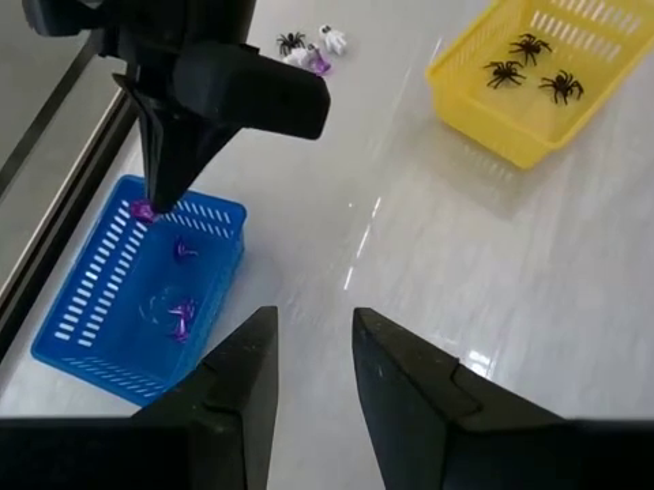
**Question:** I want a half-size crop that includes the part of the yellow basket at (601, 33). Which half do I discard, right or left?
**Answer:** left

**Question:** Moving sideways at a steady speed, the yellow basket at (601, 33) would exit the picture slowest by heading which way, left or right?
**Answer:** left

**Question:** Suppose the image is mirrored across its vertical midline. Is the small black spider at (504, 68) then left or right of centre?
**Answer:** left

